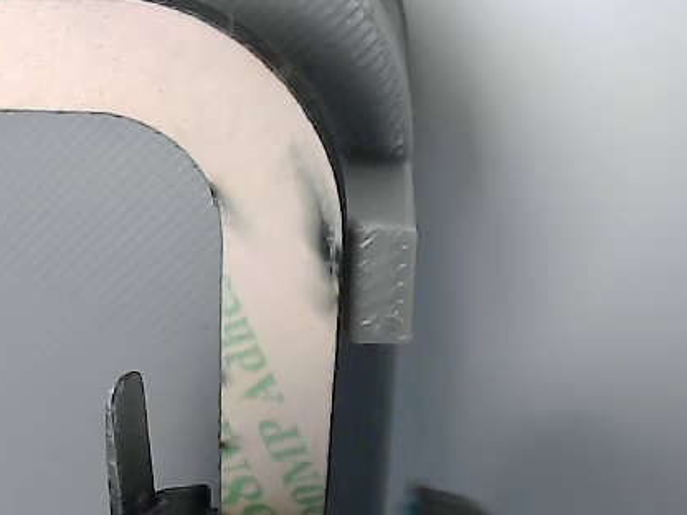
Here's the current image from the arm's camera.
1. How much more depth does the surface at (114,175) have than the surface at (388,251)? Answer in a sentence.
The extra depth of the surface at (114,175) over the surface at (388,251) is 0.9 inches.
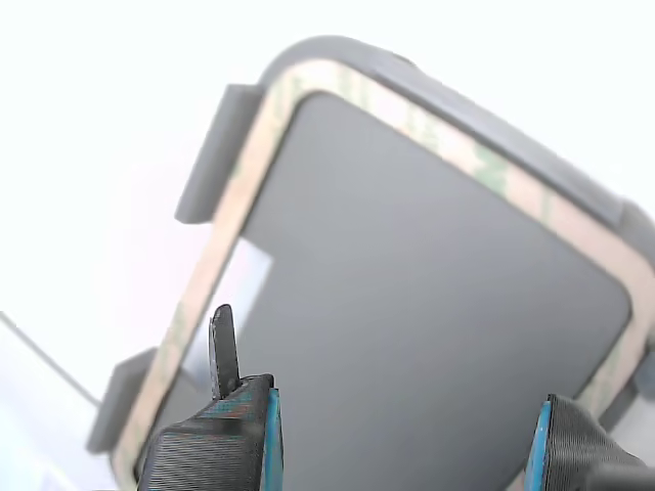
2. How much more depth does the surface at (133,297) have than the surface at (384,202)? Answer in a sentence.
The extra depth of the surface at (133,297) over the surface at (384,202) is 4.4 inches.
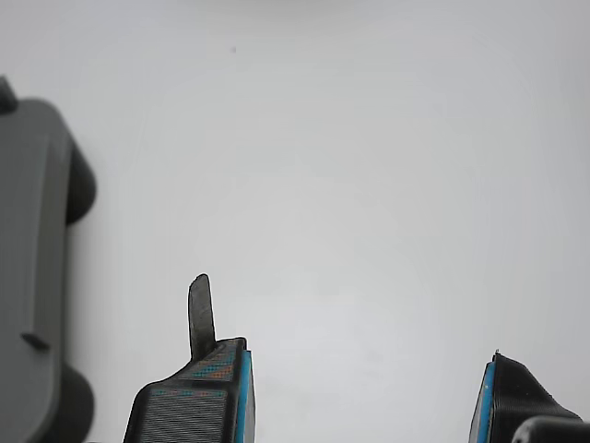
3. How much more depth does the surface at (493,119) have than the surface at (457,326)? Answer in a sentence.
The extra depth of the surface at (493,119) over the surface at (457,326) is 1.9 inches.
